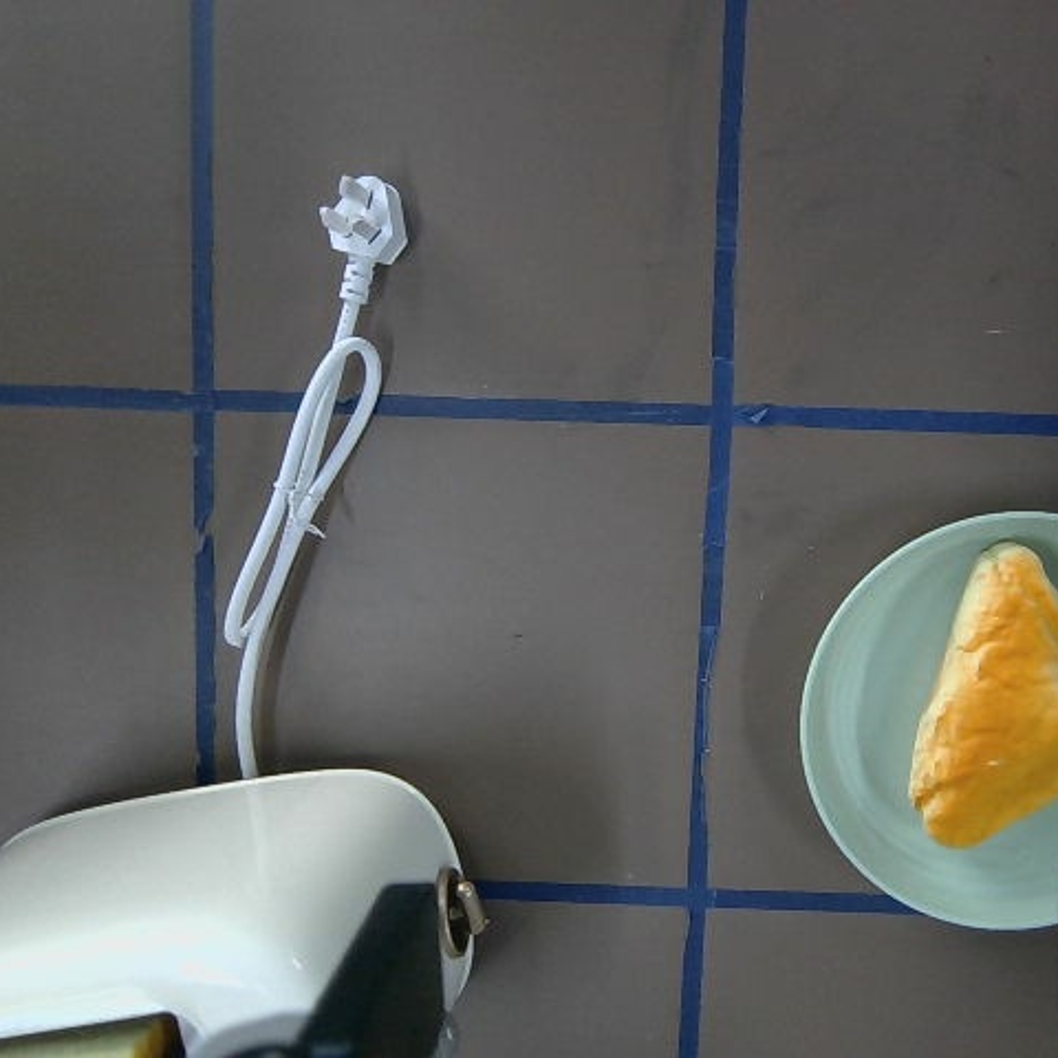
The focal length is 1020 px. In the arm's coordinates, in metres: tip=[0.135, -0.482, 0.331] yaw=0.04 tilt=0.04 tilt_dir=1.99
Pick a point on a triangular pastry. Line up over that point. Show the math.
Triangular pastry: at (1023, 717)
Spot straight below the gripper: (706, 611)
Offset right in the picture ≈ 0.136 m
Offset up in the picture ≈ -0.040 m
Picture right, in the arm's axes = (cos(yaw), sin(yaw)) = (cos(0.04), sin(0.04)) = (0.999, 0.040)
Picture up, in the arm's axes = (-sin(yaw), cos(yaw)) = (-0.040, 0.999)
Move = offset right × picture right + offset up × picture up = 0.136 × (0.999, 0.040) + (-0.040) × (-0.040, 0.999) = (0.137, -0.035) m
Target = tip + move = (0.135, -0.482) + (0.137, -0.035) = (0.272, -0.517) m
Distance to move = √(0.137² + (-0.035)²) = 0.141 m
Lined up to begin with (within 0.02 m)? 0.141 ≥ 0.02, so no
